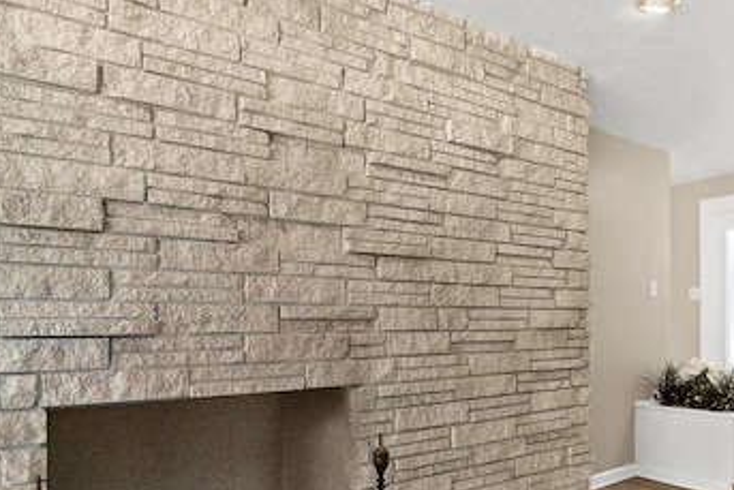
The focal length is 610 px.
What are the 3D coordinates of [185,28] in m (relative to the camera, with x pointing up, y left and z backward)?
(0.66, 0.54, -2.13)

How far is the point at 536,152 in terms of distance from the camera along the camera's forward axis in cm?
296

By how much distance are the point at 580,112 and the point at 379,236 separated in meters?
1.51

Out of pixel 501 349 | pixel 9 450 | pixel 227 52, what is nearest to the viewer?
pixel 9 450

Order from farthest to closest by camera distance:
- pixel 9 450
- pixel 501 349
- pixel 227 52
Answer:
pixel 501 349 > pixel 227 52 > pixel 9 450

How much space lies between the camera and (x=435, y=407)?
2.47 m

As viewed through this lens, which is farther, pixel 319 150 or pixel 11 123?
pixel 319 150

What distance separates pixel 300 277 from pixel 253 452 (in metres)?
0.97

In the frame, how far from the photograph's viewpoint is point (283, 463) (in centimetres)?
276

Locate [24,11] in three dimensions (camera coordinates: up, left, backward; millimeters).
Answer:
(613, 898, -1917)

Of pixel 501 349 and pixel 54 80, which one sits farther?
pixel 501 349

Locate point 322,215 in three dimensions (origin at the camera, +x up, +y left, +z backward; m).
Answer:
(0.10, 0.14, -2.27)

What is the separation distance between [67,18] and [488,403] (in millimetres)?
2022

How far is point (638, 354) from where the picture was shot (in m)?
4.11

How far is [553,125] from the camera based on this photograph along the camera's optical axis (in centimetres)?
306

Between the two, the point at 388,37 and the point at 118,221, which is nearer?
the point at 118,221

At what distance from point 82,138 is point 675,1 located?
7.43 ft

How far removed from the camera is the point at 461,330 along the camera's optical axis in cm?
258

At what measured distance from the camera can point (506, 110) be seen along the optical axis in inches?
113

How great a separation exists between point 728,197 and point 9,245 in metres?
5.27

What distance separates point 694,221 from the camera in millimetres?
5320

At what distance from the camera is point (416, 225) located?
8.22 feet

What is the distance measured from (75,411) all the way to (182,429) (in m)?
0.38
